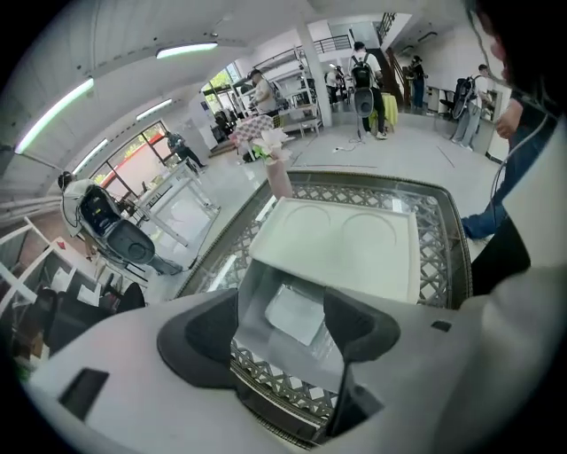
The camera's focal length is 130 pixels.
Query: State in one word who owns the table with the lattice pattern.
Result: Unknown
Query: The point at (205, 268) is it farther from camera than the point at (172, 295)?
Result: No
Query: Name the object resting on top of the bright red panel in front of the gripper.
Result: The panel in front of the gripper is not bright red; it is a pale cream colour.
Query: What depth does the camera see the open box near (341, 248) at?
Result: Roughly 0.196 metres
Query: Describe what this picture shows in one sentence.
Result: A fisheye view from a gripper shows a pale box on a table with a lattice pattern, in a bright white room where several people are standing or working in the background.
